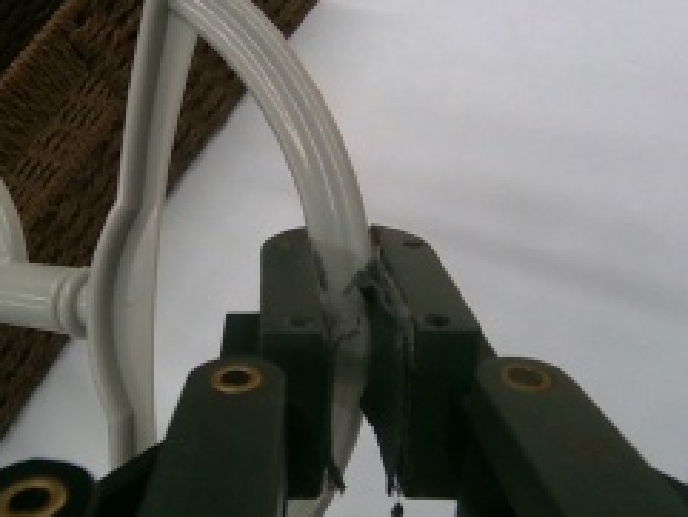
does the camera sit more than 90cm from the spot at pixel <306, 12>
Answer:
No.
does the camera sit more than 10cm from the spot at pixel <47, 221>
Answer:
Yes.
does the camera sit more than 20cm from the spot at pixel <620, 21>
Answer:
Yes.
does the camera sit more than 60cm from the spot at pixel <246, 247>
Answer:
No.
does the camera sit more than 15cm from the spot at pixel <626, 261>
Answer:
Yes.
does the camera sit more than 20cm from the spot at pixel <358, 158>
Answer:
Yes.
